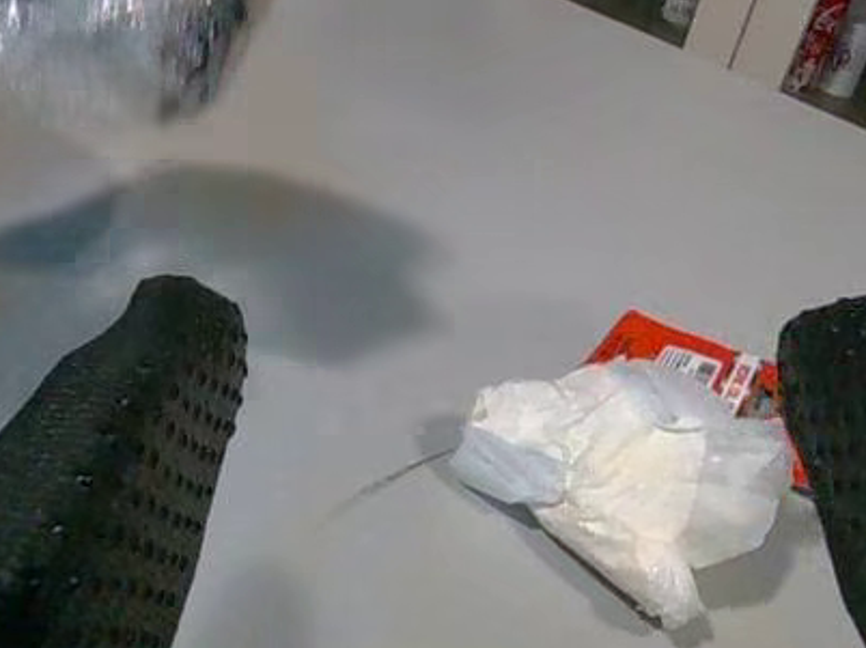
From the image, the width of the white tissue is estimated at 2.6 inches.
